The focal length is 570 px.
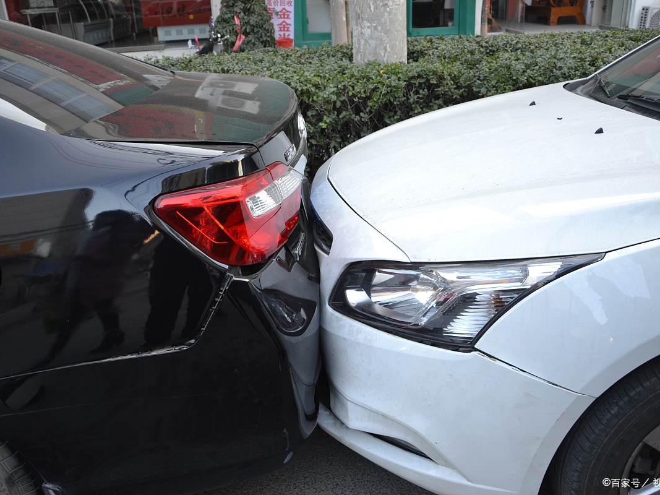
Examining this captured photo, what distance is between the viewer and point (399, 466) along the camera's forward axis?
171 cm

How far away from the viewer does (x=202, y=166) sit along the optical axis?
4.94 feet

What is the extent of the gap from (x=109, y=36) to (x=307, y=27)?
3929mm

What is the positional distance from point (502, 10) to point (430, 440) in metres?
13.7

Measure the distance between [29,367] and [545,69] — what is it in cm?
406

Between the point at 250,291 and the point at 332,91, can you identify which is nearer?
the point at 250,291

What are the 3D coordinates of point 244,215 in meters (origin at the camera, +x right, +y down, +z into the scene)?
(-0.23, -0.09, 1.53)

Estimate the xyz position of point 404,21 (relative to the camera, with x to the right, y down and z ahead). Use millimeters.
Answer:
(664, -2024, 5093)

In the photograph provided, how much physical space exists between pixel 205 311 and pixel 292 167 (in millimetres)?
615

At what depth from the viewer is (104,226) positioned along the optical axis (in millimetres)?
1415

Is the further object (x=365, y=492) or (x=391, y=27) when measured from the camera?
(x=391, y=27)

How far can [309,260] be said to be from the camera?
1.86 metres

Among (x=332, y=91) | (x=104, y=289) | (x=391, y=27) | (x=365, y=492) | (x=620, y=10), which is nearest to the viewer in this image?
(x=104, y=289)

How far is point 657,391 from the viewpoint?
59.1 inches

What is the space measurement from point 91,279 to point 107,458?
1.68 ft

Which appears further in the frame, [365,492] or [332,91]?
[332,91]

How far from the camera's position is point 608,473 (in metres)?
1.61

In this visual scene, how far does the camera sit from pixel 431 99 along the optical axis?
4356 millimetres

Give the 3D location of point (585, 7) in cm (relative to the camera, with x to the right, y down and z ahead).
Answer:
(654, -614, 1460)

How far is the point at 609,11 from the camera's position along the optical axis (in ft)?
46.6

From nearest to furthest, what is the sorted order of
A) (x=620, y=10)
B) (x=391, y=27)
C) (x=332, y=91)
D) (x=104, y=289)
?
(x=104, y=289) < (x=332, y=91) < (x=391, y=27) < (x=620, y=10)

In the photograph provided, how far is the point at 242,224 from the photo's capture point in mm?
1533

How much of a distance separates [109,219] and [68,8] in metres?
11.2
